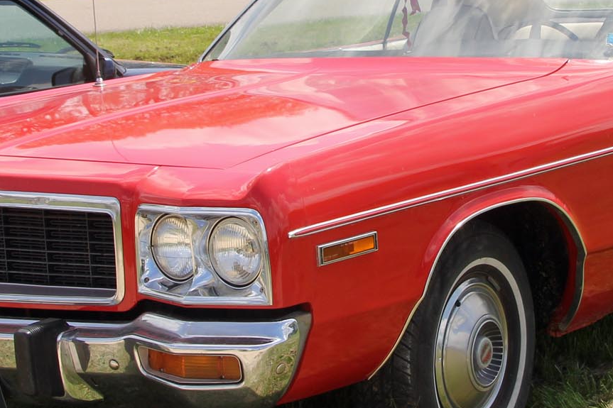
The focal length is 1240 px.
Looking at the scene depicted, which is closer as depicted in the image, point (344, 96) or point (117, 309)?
point (117, 309)

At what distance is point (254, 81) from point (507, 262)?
3.54 feet

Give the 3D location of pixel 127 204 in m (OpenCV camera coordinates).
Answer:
(-0.40, 0.00, 2.83)

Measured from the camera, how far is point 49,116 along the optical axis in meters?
3.75

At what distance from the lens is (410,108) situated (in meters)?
3.32

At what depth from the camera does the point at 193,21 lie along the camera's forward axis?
16.4 m

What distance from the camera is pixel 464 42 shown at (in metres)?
4.08

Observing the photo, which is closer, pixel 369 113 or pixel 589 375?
pixel 369 113

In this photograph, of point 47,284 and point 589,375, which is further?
point 589,375

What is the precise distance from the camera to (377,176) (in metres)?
2.95

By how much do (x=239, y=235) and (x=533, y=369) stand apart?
1386mm

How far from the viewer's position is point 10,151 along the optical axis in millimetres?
3225

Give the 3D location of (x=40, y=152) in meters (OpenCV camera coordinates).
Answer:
(-0.67, -0.13, 3.16)

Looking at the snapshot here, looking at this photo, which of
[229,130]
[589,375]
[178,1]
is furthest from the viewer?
[178,1]

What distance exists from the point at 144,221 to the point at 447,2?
5.86 feet

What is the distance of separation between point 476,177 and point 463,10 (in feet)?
3.76

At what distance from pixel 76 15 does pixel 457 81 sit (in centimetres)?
1516

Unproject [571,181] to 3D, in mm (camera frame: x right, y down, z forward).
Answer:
(749, -64, 3493)

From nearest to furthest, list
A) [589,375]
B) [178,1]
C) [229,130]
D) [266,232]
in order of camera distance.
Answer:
[266,232] < [229,130] < [589,375] < [178,1]

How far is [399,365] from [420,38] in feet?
4.78

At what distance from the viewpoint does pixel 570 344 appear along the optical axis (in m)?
4.30

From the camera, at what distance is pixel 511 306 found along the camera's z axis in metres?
3.47

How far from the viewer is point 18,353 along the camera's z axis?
115 inches
